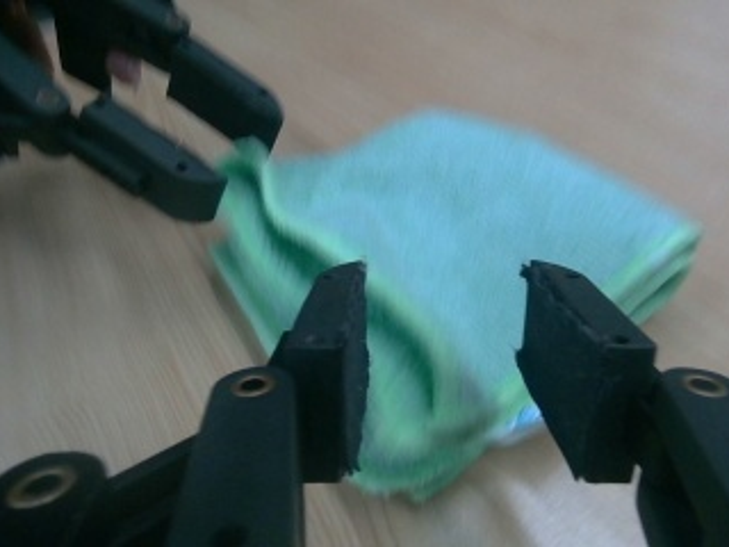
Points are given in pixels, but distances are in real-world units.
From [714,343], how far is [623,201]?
0.170 feet

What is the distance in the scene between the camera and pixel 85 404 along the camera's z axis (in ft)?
0.53

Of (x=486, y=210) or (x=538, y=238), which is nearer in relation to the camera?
(x=538, y=238)

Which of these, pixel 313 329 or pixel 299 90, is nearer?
pixel 313 329

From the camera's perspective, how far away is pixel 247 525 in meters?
0.05

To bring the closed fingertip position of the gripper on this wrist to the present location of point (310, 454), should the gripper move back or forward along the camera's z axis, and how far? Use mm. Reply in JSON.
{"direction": "back", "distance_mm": 38}

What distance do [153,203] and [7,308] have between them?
0.297 feet

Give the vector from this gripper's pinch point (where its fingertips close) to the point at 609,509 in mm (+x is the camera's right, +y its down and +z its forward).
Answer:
(43, 52, 7)

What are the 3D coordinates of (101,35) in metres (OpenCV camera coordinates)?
(-0.091, -0.083, 0.179)

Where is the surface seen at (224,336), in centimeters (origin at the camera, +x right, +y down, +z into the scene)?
(-4.7, 2.1, 17.1)

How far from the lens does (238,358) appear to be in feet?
0.54

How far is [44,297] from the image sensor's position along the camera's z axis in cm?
19.5

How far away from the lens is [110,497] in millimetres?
56

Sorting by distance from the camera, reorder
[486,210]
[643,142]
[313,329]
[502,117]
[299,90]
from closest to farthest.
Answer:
[313,329] → [486,210] → [643,142] → [502,117] → [299,90]

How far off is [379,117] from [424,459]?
7.30 inches

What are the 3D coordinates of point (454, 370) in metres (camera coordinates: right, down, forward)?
(0.021, 0.023, 0.115)

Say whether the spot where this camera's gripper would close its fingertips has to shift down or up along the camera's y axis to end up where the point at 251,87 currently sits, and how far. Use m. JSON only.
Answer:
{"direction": "up", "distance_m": 0.070}

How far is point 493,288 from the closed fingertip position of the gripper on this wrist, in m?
0.05

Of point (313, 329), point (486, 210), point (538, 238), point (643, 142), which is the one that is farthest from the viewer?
point (643, 142)

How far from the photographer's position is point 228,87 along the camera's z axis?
17.1 centimetres

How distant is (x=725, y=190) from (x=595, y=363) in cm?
16.7

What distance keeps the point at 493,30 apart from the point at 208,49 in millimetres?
198

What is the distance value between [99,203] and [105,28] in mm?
81

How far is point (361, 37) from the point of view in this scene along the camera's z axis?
316 mm

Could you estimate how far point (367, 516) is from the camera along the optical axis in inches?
4.96

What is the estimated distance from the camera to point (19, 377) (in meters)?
0.17
